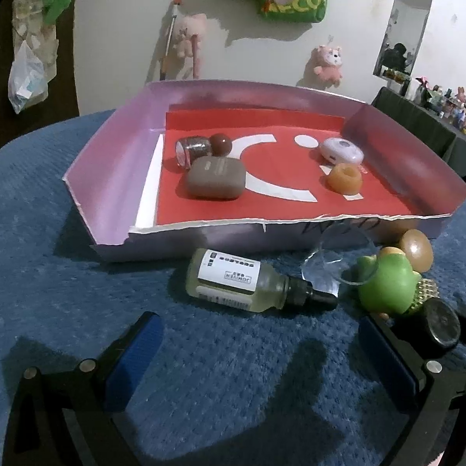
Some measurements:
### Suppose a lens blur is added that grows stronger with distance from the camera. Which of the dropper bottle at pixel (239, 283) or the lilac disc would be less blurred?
the dropper bottle

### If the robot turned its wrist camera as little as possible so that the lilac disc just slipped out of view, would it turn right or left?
left

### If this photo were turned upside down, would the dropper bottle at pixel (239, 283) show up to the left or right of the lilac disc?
right

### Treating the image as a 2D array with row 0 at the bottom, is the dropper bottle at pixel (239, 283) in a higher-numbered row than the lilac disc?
no

